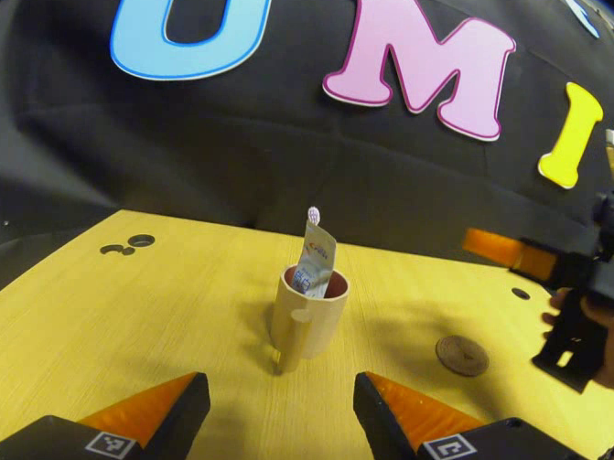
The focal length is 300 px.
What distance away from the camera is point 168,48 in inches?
14.30

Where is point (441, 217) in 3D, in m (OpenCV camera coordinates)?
(0.288, -0.034, 0.580)

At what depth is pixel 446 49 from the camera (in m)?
0.37

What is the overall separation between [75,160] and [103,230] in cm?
19.9

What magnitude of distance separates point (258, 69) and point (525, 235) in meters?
0.72

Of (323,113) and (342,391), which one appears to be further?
(323,113)

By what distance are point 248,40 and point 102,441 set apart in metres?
0.54

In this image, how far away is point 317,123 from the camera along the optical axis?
47.4cm

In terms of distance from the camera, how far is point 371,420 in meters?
0.11

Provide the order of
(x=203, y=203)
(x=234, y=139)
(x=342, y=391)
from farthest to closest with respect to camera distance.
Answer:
(x=203, y=203) → (x=234, y=139) → (x=342, y=391)

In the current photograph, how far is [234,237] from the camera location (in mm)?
605

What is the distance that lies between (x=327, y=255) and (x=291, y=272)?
0.07 meters

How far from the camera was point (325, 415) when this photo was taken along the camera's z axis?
0.24 m

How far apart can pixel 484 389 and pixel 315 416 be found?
0.801 ft

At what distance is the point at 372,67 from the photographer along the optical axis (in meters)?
0.41

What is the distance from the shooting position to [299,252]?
0.59 m

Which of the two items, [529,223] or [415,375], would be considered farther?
[529,223]

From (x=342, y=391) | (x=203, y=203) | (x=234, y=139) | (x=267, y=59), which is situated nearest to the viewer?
(x=342, y=391)

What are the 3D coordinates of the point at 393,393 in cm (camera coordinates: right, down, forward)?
(4.3, 8.7, 11.5)

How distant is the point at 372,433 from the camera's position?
10.0 centimetres

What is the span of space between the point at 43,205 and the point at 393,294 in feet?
2.65

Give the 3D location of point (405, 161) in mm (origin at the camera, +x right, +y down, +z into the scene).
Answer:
(184, -145, 510)

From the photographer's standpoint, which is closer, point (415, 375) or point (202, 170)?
point (415, 375)
